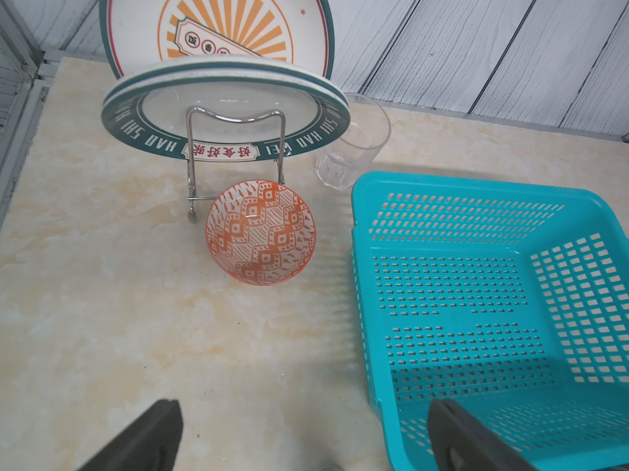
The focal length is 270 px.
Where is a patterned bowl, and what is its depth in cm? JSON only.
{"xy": [259, 229], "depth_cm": 33.2}
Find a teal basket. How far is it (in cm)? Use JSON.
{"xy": [513, 317], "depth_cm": 37.1}
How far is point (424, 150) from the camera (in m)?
0.45
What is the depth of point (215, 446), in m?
0.26
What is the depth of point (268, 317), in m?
0.31
